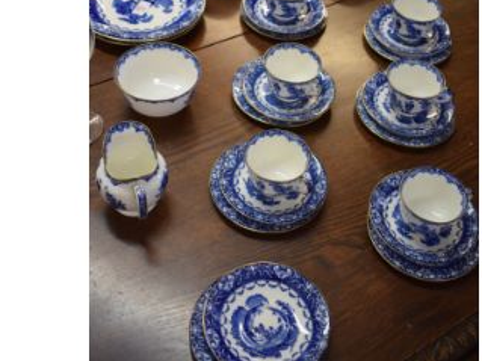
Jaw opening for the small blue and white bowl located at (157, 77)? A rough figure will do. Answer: Around 12 cm.
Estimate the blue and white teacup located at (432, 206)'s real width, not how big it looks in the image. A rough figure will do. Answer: Around 9 cm.
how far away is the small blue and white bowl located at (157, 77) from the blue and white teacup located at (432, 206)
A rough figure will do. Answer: Around 42 cm.
